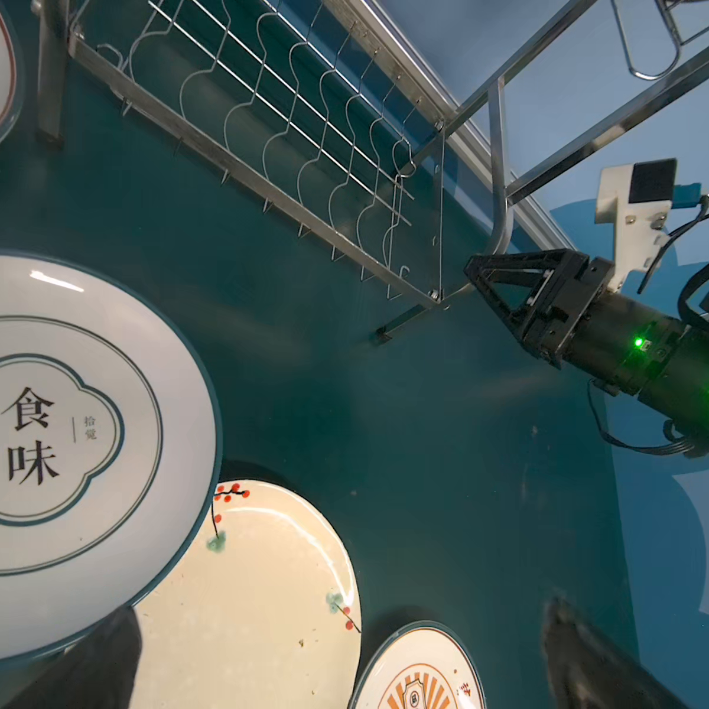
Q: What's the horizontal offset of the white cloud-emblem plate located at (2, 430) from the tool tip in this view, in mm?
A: Left by 175 mm
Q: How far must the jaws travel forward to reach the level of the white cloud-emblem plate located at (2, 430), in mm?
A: 118 mm
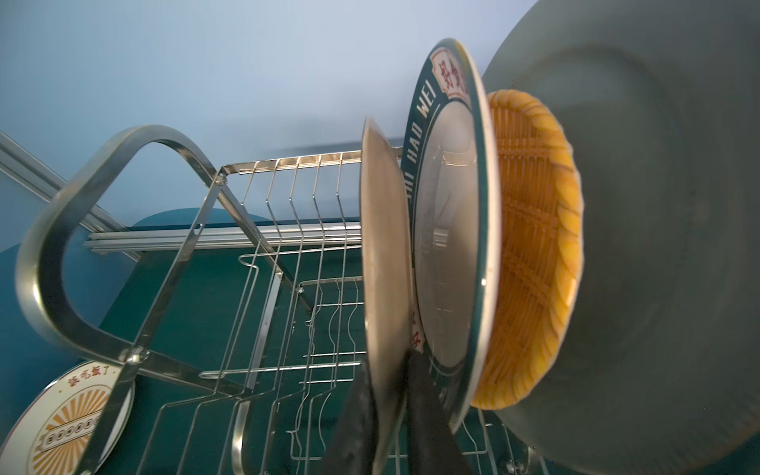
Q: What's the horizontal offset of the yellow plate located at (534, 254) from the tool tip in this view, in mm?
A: Right by 67 mm
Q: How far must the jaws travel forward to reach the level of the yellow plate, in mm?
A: 32 mm
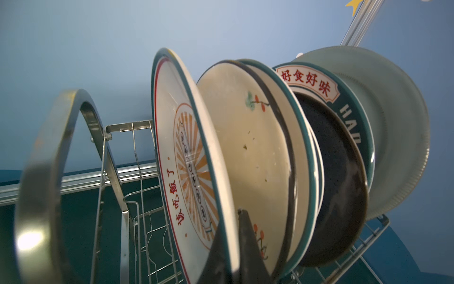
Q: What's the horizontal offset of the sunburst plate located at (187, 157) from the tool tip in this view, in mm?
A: Left by 40 mm
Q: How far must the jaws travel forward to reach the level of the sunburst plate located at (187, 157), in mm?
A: 73 mm
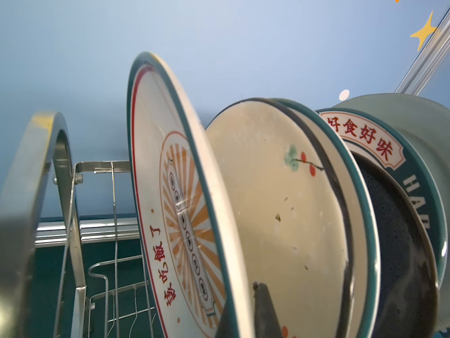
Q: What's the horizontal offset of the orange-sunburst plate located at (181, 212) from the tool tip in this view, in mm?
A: Left by 40 mm
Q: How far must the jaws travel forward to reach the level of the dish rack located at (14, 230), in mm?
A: 8 mm
